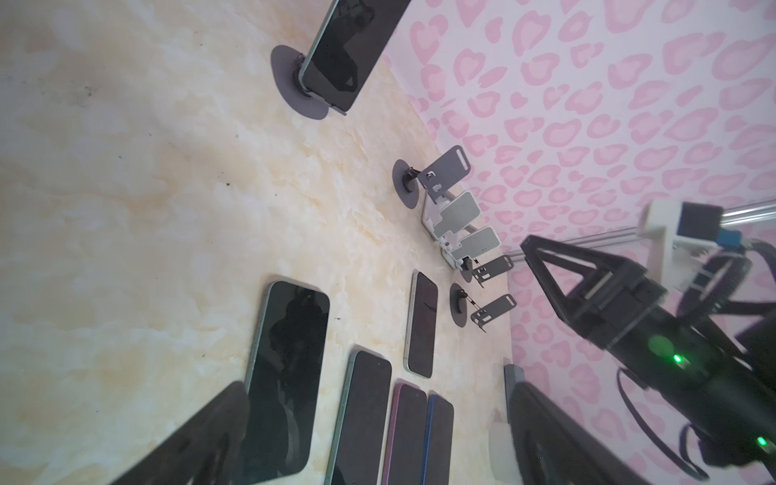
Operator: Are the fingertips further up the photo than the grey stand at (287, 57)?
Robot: No.
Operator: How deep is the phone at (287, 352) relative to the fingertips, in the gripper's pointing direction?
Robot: ~11.5 cm.
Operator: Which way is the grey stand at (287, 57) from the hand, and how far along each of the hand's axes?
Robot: Left by 11.0 cm, then up by 12.5 cm, then forward by 32.3 cm.
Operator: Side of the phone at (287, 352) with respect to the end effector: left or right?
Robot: Left.
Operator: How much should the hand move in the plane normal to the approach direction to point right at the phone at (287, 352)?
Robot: Left by 8.3 cm, then down by 10.7 cm.
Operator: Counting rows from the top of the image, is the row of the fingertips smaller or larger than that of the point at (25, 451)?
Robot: Smaller.
